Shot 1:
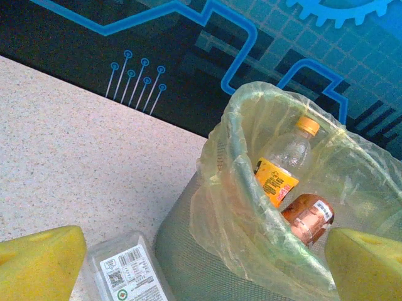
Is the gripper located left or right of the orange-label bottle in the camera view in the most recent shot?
left

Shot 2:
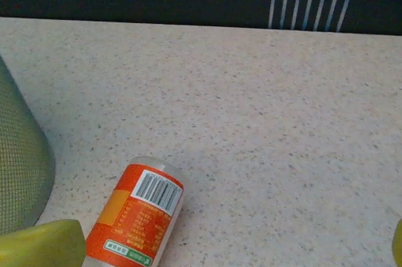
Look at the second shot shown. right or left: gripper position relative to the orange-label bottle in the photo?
right

